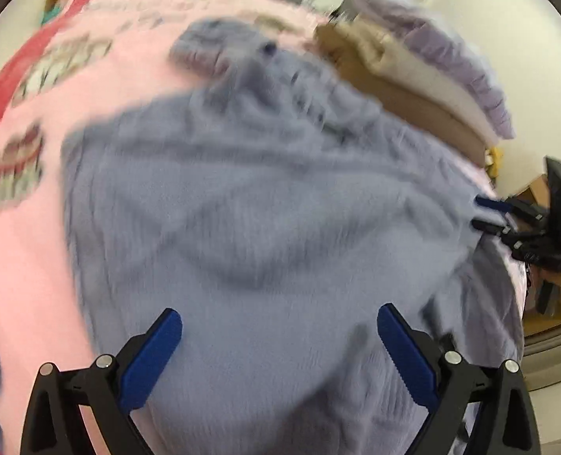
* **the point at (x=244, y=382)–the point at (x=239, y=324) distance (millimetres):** 31
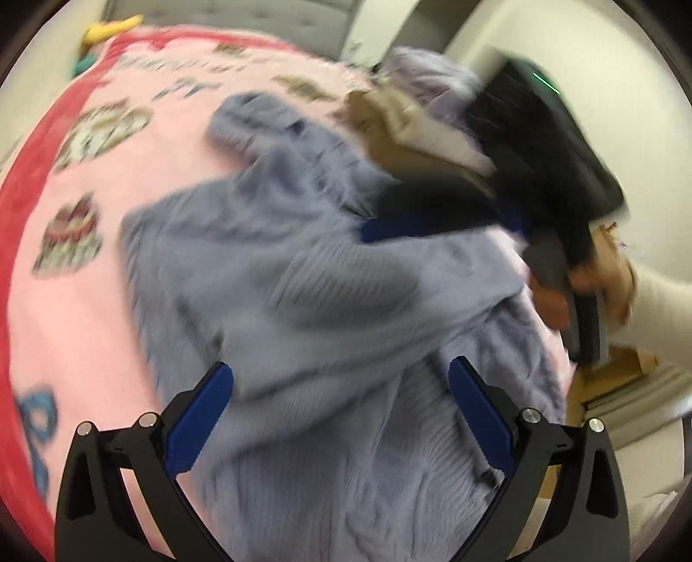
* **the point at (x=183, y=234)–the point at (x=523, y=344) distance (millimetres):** 413
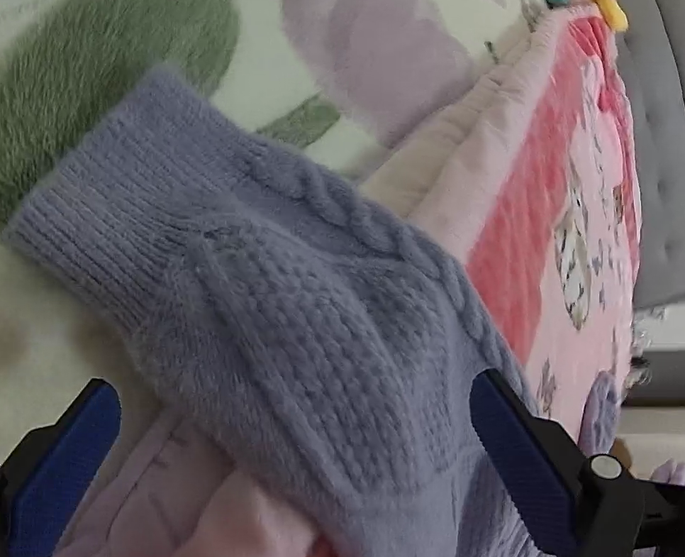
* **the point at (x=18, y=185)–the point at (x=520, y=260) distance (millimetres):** 300
